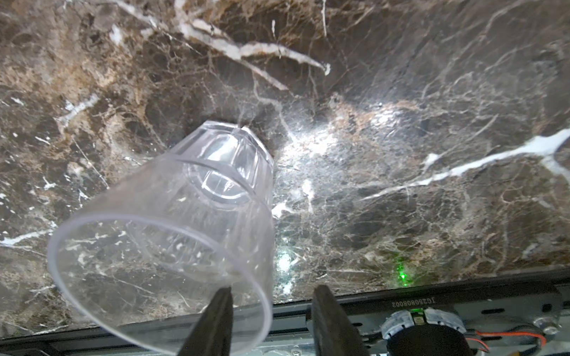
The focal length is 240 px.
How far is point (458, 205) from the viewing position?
164 millimetres

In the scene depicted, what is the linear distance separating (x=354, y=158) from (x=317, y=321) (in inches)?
3.63

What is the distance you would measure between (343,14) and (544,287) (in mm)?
236

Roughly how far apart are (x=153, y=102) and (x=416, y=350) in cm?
25.4

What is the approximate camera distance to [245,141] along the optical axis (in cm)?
13.9

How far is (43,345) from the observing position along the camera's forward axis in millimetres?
348

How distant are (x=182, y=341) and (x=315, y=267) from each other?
124 mm

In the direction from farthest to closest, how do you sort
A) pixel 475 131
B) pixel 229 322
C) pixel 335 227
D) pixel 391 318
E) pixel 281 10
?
1. pixel 391 318
2. pixel 335 227
3. pixel 475 131
4. pixel 281 10
5. pixel 229 322

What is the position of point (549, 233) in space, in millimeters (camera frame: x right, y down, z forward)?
(178, 35, 171)

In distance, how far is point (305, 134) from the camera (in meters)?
0.145

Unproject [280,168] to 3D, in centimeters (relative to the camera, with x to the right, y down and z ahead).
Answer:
(-0.3, -0.6, 15.9)

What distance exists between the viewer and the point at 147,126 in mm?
150

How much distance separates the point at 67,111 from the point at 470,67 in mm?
238

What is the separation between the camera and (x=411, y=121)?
136mm

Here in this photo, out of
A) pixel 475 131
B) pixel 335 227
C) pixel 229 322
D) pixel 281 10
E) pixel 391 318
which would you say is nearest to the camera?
pixel 229 322

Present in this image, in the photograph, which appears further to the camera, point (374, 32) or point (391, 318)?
point (391, 318)

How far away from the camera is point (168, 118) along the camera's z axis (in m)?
0.145

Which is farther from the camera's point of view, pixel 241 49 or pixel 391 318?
pixel 391 318

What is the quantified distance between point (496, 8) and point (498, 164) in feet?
0.268

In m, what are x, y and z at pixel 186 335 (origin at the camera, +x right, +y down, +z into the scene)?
(-0.045, 0.068, 0.111)

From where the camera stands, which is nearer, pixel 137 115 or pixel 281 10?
pixel 281 10

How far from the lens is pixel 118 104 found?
143 mm

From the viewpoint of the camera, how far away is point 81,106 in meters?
0.145
